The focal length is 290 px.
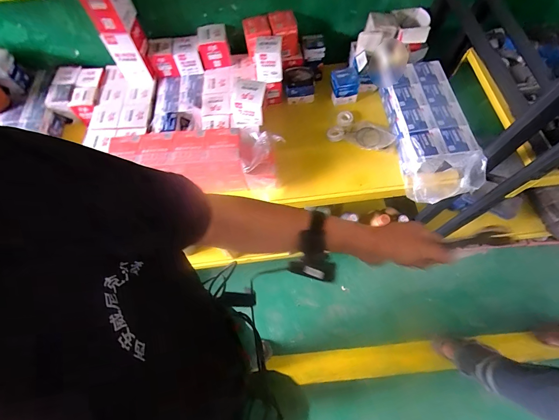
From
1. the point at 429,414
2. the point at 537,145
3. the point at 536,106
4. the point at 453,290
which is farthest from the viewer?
the point at 453,290

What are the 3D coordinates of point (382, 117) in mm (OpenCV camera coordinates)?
(342, -305, 967)

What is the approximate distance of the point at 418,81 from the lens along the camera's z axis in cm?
81.6

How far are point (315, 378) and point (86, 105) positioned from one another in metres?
1.35

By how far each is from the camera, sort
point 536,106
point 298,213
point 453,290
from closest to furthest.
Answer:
1. point 298,213
2. point 536,106
3. point 453,290

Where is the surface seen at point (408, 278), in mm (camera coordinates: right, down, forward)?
(640, 342, 1457)

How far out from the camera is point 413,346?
4.206 ft

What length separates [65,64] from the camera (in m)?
0.94

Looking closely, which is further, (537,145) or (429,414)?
(429,414)

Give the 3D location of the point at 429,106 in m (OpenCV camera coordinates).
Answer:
(0.407, -0.279, 0.794)

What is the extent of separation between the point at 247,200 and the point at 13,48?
1075 millimetres

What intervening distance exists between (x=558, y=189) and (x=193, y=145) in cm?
144.0

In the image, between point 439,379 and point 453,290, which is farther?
point 453,290

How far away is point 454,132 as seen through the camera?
74.8 centimetres

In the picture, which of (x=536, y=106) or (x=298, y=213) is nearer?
(x=298, y=213)

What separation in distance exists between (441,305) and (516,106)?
3.166 ft

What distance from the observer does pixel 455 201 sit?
94.1cm

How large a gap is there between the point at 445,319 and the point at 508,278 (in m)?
0.34

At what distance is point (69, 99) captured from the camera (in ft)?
2.83

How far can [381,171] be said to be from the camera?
0.80 meters

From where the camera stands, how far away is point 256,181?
0.74 metres

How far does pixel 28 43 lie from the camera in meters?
0.90

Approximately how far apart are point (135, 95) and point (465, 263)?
5.125 feet
